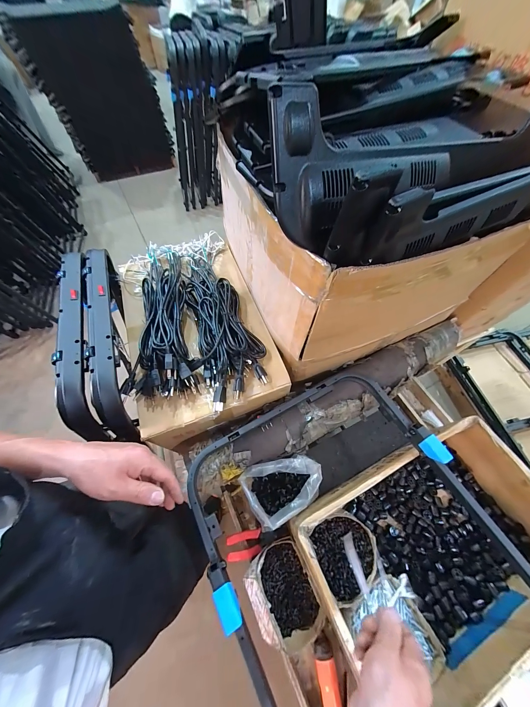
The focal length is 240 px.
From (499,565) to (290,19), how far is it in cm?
123.3

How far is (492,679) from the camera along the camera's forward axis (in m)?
0.40

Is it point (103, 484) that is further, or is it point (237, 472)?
point (237, 472)

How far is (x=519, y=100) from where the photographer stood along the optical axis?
459mm

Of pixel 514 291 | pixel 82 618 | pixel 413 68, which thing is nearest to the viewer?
pixel 82 618

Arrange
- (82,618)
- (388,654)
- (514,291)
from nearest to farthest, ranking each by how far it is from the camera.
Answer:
(82,618), (388,654), (514,291)

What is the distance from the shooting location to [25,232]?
1.74 m

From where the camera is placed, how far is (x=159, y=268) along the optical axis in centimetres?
71.3

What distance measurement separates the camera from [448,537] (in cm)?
59.9

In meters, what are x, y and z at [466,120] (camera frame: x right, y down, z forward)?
(0.399, -0.462, 0.476)

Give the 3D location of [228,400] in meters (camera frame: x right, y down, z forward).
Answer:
(-0.081, 0.103, 0.532)

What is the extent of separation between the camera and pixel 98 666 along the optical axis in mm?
272

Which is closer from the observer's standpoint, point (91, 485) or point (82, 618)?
point (82, 618)

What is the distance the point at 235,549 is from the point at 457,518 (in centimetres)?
57.7

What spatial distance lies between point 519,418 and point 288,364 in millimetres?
1514

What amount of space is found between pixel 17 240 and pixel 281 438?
94.92 inches

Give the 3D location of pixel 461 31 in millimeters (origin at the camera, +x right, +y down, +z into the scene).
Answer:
(415, -680, 508)

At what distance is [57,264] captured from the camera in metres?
1.92

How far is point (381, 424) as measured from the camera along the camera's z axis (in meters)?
0.76

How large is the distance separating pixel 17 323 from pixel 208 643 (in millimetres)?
2319

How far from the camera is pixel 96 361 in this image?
1.479 feet

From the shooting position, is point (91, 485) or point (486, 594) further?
point (486, 594)

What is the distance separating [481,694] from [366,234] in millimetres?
746
